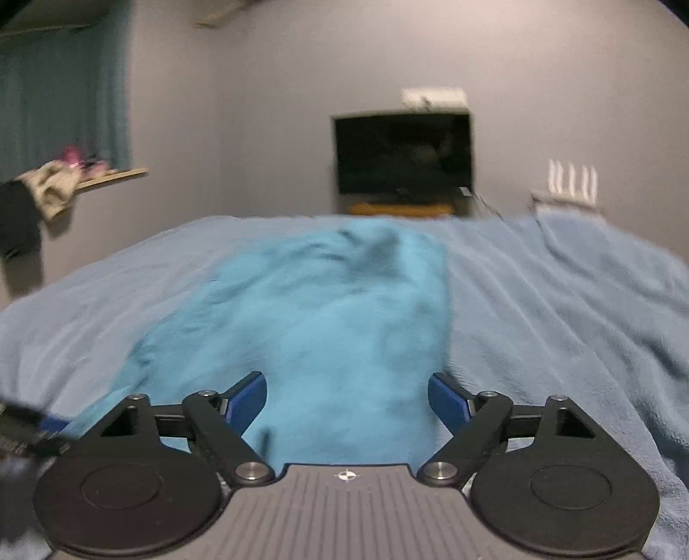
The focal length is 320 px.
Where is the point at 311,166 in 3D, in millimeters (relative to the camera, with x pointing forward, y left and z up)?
(2194, 267, 1006)

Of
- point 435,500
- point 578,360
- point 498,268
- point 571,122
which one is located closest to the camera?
point 435,500

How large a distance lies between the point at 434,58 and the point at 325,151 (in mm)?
1014

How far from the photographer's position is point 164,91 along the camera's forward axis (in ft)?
6.160

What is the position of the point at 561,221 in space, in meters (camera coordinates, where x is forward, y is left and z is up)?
(0.733, -0.590, 0.230)

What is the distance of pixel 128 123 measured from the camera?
167.9 centimetres

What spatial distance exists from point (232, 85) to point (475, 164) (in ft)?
6.789

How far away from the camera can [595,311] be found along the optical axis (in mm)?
380

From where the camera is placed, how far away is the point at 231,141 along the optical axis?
2.378 m

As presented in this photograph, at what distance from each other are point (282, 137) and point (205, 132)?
81.4 cm

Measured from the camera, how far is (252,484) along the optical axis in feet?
0.185

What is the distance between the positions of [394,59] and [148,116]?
1865 mm

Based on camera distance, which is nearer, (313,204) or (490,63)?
(490,63)

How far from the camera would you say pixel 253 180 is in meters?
2.434

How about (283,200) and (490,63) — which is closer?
(490,63)

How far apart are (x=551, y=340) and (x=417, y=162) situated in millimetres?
1657

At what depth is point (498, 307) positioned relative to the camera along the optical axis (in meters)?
0.466

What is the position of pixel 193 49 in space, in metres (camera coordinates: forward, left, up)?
(1.922, 1.369, 2.243)

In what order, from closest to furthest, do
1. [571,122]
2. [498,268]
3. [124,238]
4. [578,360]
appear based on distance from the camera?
[578,360], [498,268], [571,122], [124,238]

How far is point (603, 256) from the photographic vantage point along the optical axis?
506mm

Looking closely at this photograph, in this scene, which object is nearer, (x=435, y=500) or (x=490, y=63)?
(x=435, y=500)

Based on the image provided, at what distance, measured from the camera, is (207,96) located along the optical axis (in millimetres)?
2244

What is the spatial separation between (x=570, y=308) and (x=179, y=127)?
2.838 m
